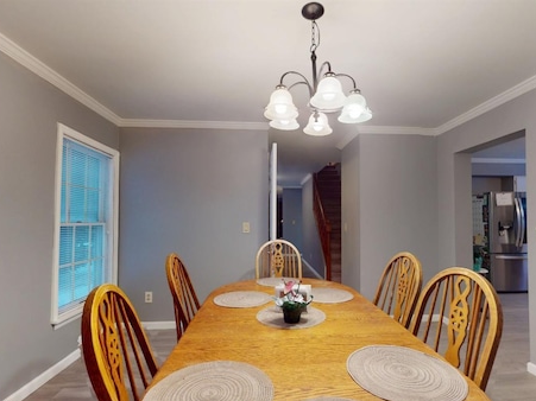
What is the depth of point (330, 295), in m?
1.771
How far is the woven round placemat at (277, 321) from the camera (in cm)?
139.7
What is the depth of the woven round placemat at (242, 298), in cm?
169.9
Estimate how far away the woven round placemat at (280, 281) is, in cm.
214.0
